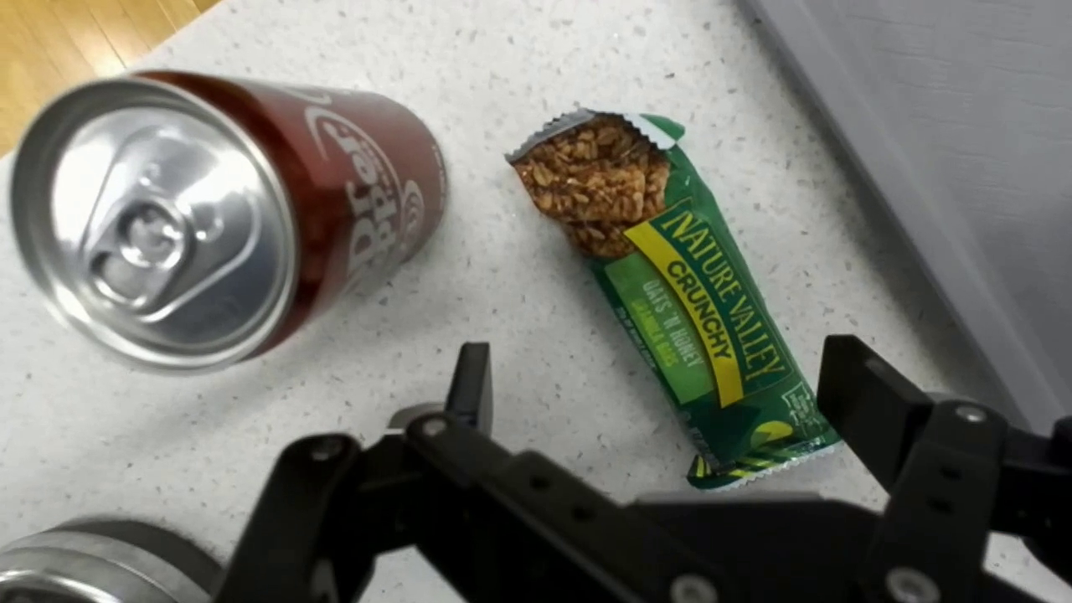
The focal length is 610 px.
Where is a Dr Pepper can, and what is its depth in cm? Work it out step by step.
Position in the image: (224, 199)
Edge pixels: (209, 369), (240, 79)
Span in the image = √((240 - 209)² + (369 - 79)²) = 292 px
Actual span ≈ 5.5 cm
Distance from the camera = focal length · actual span / span in the image = 610 · 5.5 / 292 = 11.5 cm
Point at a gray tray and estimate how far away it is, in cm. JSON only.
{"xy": [935, 76], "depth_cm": 18.0}
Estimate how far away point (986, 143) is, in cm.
18.4
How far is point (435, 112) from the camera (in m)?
0.200
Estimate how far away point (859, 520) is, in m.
0.089
